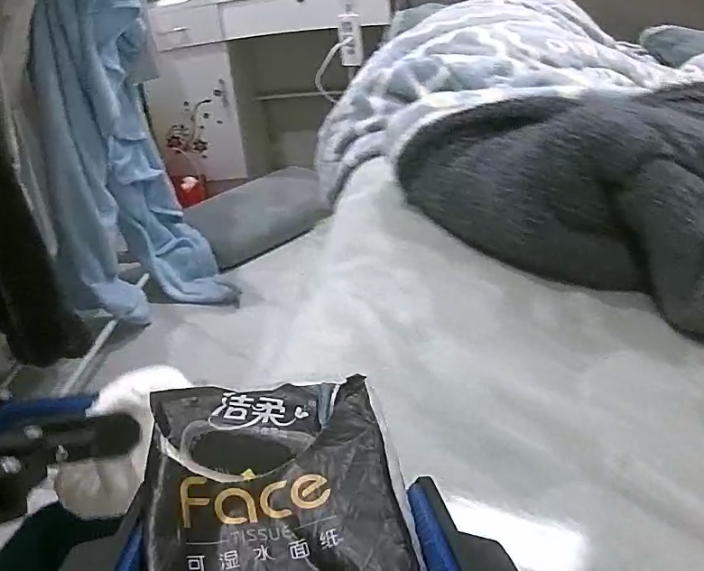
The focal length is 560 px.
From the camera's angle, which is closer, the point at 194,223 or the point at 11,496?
the point at 11,496

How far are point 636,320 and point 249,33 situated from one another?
1.41 m

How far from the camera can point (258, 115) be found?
1.75m

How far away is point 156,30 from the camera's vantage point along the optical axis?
1.44 meters

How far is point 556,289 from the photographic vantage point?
0.39m

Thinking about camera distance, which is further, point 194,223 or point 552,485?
point 194,223

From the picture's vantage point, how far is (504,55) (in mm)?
820

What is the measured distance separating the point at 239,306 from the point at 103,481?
102.8 cm

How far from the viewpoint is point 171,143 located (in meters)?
1.63

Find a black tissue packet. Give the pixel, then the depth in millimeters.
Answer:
(282, 548), 91 millimeters

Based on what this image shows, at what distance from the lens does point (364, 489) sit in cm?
10.2

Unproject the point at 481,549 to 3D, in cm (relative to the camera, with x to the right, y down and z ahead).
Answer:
(2.4, 4.5, 8.7)

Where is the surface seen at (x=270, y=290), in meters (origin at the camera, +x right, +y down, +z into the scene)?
(-0.187, 0.010, 1.266)

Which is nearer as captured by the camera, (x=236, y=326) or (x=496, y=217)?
(x=496, y=217)

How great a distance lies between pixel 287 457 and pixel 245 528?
0.057 feet

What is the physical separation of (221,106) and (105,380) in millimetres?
927

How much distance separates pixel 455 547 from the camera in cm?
8.8

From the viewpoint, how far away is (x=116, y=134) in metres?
1.10
